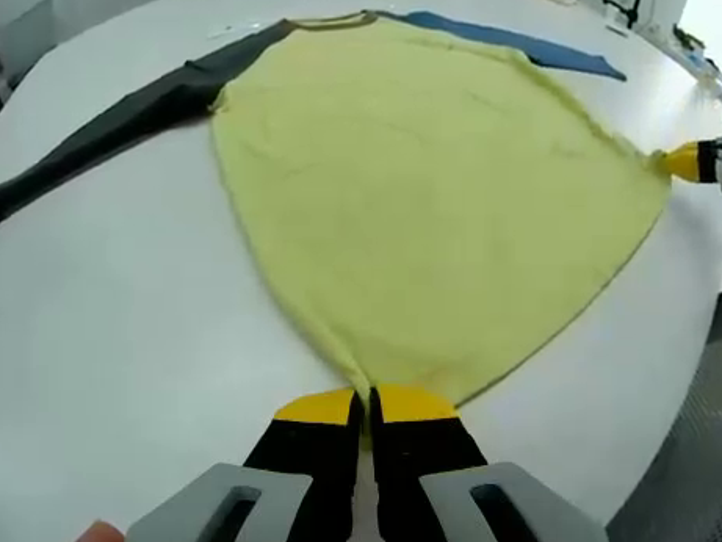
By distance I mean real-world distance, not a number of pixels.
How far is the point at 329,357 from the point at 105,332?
11.7cm

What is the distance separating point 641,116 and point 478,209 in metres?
0.37

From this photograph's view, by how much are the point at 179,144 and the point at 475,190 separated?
0.20 meters

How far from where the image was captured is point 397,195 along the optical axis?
0.18 metres

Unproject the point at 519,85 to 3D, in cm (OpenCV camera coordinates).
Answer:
(15.7, -18.0, 26.4)

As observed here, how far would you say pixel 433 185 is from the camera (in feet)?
0.60

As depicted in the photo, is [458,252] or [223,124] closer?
[458,252]

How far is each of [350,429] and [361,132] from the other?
18.2 centimetres

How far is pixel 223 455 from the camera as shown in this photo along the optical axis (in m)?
0.11

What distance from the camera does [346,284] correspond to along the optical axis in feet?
0.48

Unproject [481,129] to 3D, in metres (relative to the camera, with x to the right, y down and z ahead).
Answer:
(0.089, -0.103, 0.218)

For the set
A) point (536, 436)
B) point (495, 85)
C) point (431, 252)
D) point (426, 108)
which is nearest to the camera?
point (536, 436)

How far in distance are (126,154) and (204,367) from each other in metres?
0.18

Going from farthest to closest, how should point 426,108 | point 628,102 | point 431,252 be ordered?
point 628,102 > point 426,108 > point 431,252

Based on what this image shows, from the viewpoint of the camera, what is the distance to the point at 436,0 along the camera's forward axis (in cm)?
45.3

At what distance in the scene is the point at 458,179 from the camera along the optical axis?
7.34 inches

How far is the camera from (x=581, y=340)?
14.1cm

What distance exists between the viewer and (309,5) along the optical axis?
1.281 ft

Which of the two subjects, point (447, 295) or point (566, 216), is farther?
point (566, 216)

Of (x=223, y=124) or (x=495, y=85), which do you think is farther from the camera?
(x=495, y=85)

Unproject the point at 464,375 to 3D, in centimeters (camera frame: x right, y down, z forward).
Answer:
(4.2, 4.4, 12.9)

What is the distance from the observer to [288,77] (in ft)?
0.80

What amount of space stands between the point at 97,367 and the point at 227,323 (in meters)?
0.08
